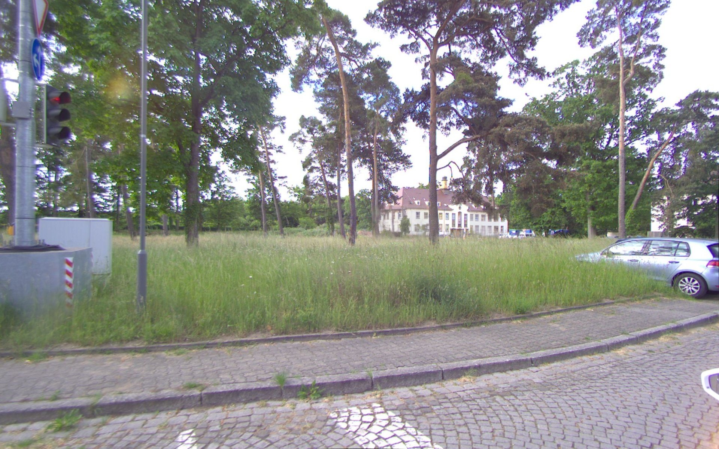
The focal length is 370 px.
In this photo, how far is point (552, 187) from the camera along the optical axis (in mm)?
14900

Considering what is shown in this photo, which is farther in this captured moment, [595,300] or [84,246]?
[595,300]

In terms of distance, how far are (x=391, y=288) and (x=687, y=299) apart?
685cm

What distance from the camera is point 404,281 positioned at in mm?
6510

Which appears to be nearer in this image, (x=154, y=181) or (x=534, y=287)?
(x=534, y=287)

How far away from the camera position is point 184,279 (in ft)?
22.0

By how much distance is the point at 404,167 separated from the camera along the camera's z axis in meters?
56.3

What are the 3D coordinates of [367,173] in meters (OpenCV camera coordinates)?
(0.77, -7.29, 52.34)

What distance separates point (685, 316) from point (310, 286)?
21.8ft

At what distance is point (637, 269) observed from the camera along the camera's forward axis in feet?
30.2

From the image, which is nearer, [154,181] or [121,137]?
[154,181]

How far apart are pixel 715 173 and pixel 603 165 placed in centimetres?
1625

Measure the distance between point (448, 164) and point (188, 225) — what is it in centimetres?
1272

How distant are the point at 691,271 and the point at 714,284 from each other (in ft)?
1.70

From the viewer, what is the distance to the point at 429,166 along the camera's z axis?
702 inches

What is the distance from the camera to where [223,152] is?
18.4 meters

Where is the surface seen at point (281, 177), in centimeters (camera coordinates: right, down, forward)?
(-1217, -717, 5581)

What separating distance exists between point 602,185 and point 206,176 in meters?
57.1

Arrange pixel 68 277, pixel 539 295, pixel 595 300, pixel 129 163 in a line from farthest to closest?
1. pixel 129 163
2. pixel 595 300
3. pixel 539 295
4. pixel 68 277

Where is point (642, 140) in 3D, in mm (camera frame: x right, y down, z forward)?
(41062, -12167, 54092)

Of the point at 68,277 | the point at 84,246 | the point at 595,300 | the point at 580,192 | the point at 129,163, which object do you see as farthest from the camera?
the point at 580,192

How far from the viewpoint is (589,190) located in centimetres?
5488

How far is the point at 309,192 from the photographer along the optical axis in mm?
62586
